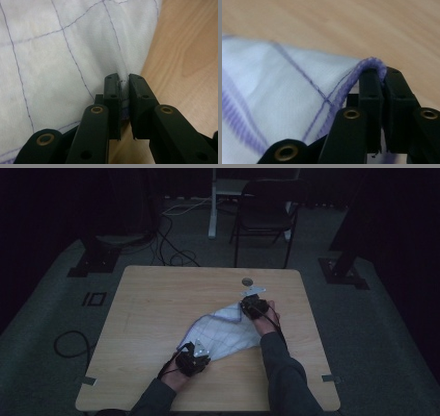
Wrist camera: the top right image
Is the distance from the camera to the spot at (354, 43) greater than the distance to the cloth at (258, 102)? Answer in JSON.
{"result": true}

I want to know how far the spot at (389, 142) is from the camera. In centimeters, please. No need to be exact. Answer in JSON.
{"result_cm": 8}

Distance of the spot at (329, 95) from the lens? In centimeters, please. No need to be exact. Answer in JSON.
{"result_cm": 18}

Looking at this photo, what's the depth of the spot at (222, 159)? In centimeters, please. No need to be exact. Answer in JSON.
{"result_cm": 16}

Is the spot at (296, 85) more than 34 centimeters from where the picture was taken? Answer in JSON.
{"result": false}

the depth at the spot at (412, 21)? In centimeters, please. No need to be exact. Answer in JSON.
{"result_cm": 23}

